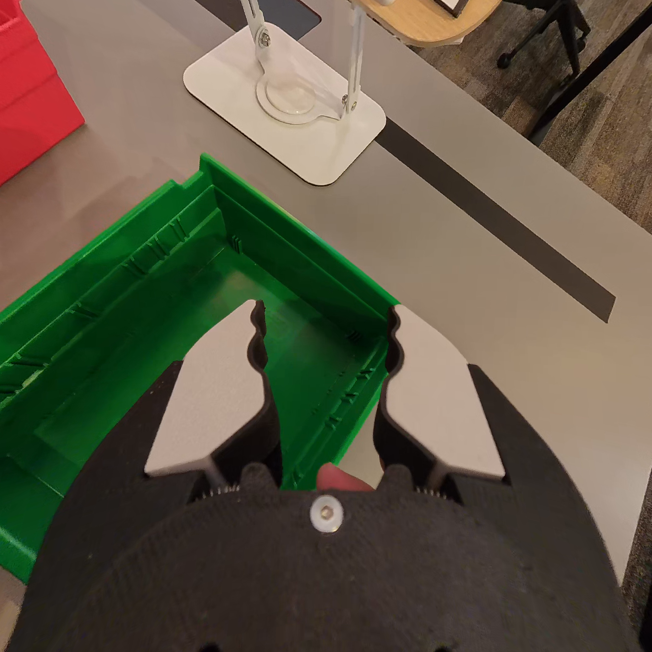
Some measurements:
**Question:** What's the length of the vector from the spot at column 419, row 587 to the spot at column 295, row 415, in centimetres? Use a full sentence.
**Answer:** Between the spot at column 419, row 587 and the spot at column 295, row 415, the distance is 23.9 cm.

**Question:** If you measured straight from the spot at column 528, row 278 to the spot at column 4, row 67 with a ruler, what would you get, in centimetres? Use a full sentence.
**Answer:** The spot at column 528, row 278 and the spot at column 4, row 67 sit about 56.3 cm from each other.

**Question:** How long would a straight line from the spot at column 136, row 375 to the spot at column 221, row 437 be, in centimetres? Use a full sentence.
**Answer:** Going straight from the spot at column 136, row 375 to the spot at column 221, row 437 covers 24.2 cm.

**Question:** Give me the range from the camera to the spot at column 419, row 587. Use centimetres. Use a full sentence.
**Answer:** By my estimate, the spot at column 419, row 587 is 4.1 cm from the camera.

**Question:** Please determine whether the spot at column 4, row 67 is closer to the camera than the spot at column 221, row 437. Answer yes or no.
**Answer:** No

